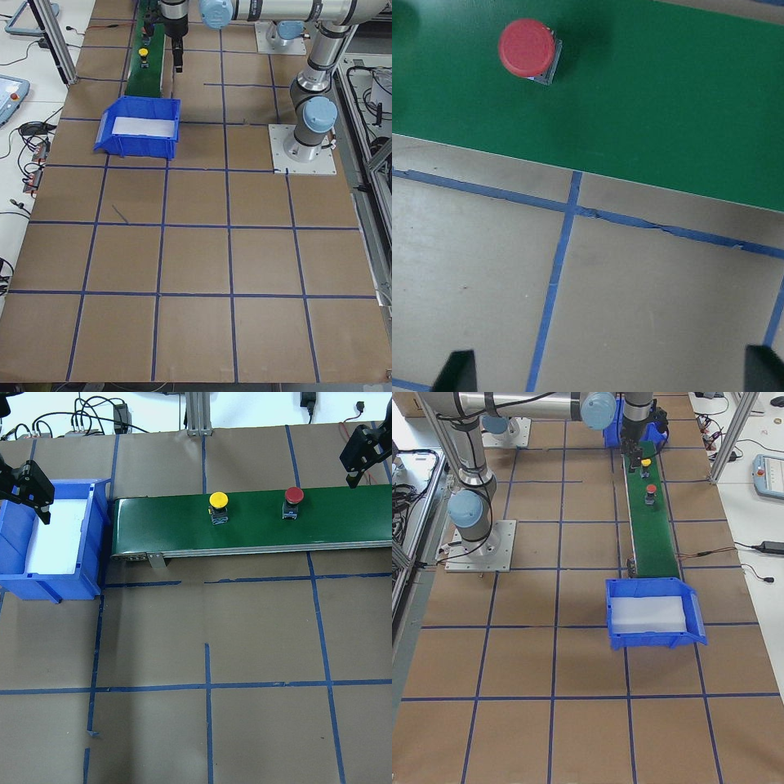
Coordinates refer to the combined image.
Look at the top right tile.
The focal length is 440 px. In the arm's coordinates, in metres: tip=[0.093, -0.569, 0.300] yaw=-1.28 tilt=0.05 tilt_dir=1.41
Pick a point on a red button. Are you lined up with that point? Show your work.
Red button: at (525, 48)
Where the gripper would land: (600, 226)
Gap right in the image ≈ -0.050 m
Gap up in the image ≈ 0.150 m
Image right, in the arm's axes = (cos(yaw), sin(yaw)) = (cos(-1.28), sin(-1.28)) = (0.287, -0.958)
Image up, in the arm's axes = (-sin(yaw), cos(yaw)) = (0.958, 0.287)
Move = gap right · image right + gap up · image up = -0.050 · (0.287, -0.958) + 0.150 · (0.958, 0.287) = (0.129, 0.091) m
Goal = tip + move = (0.093, -0.569) + (0.129, 0.091) = (0.222, -0.478) m
Distance to move = √(0.129² + 0.091²) = 0.158 m
Lined up (within 0.02 m)? 0.158 ≥ 0.02, so no
